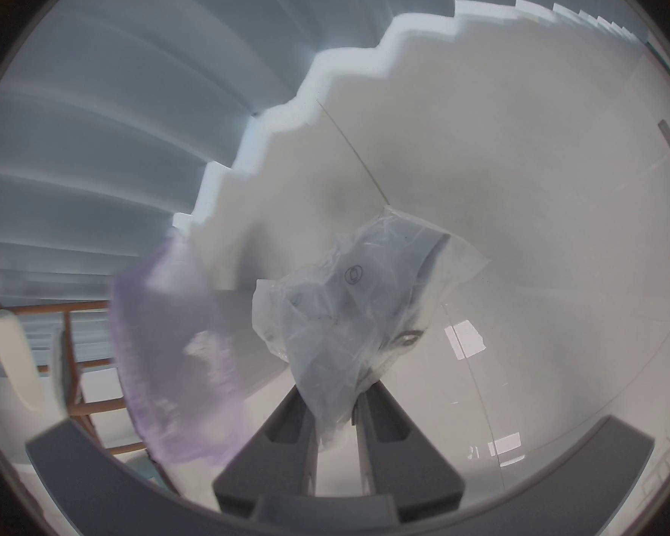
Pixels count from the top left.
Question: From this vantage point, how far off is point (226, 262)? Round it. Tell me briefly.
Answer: The camera is separated from point (226, 262) by 41 centimetres.

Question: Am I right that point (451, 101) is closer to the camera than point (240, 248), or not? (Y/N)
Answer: Y

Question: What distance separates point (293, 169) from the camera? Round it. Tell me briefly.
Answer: From the lens, point (293, 169) is about 34 centimetres away.

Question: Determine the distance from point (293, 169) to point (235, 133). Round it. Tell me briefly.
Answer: The 3D distance between point (293, 169) and point (235, 133) comes to 18 centimetres.

